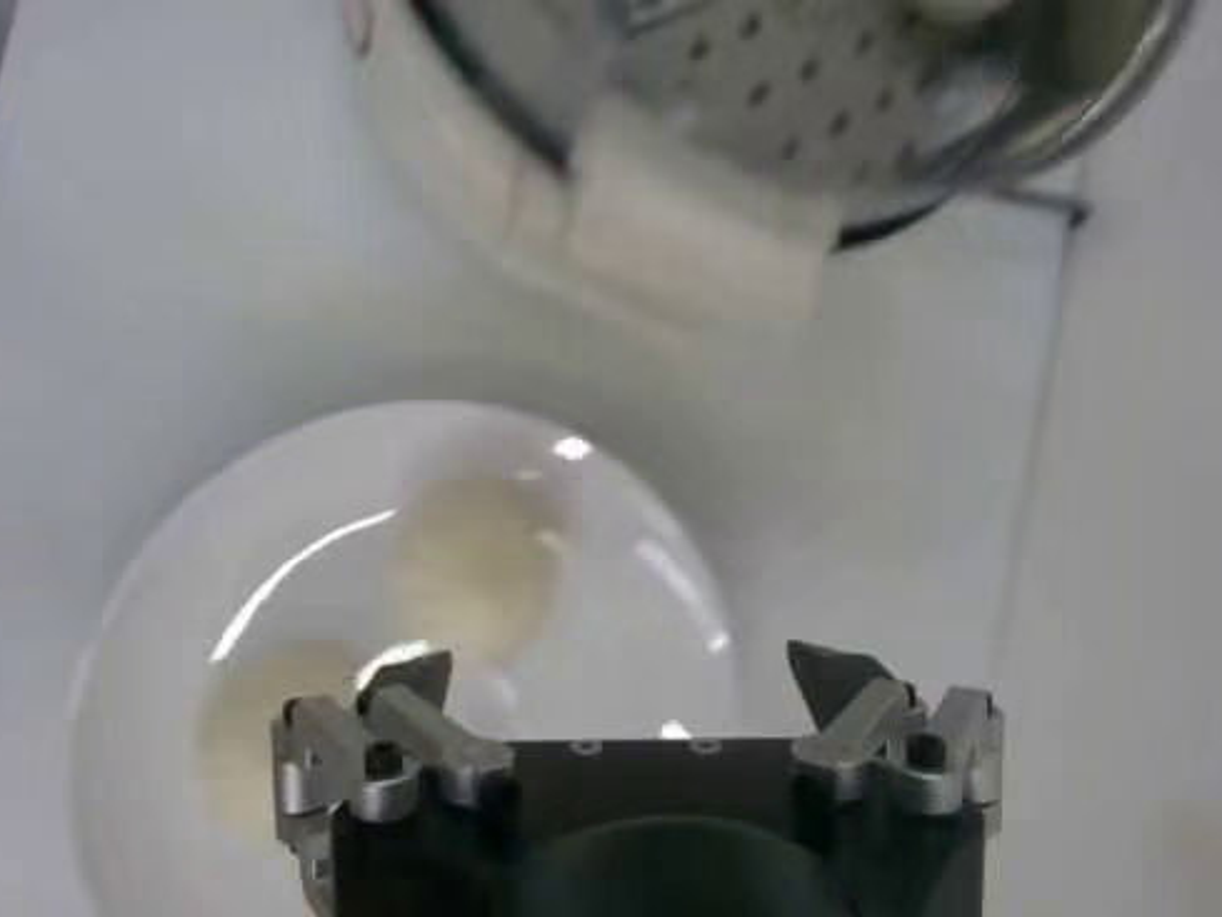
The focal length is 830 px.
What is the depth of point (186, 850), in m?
0.37
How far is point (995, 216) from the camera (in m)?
0.53
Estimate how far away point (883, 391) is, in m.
0.50
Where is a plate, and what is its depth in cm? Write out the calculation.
Position in the image: (278, 593)
Edge pixels: (71, 769), (671, 513)
Size in pixels = √((671 − 71)² + (769 − 513)²) = 652 px
True size ≈ 29.9 cm
Depth = focal length × true size / size in pixels = 830 × 29.9 / 652 = 38.1 cm
